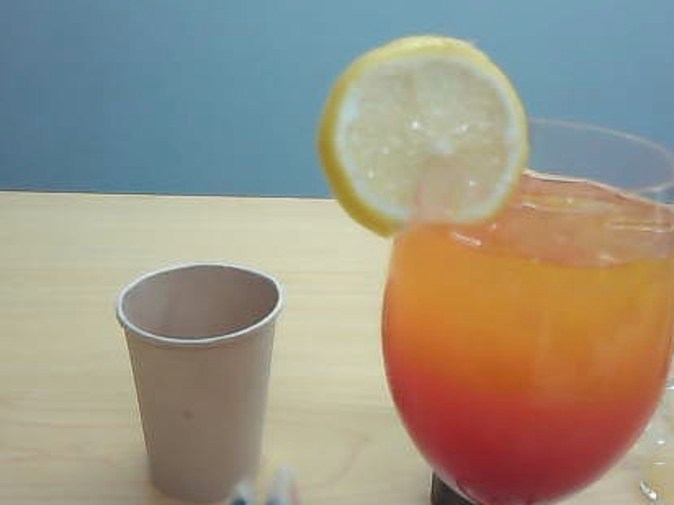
Comparing the paper cup at x=200, y=378 and the lemon slice at x=422, y=134, the more distant object is the paper cup.
The paper cup at x=200, y=378 is approximately 6.2 centimeters in width.
Measured along its longest side, the paper cup at x=200, y=378 is about 11.1 centimeters.
From the lens, the goblet at x=534, y=347 is about 17.0 centimeters away.
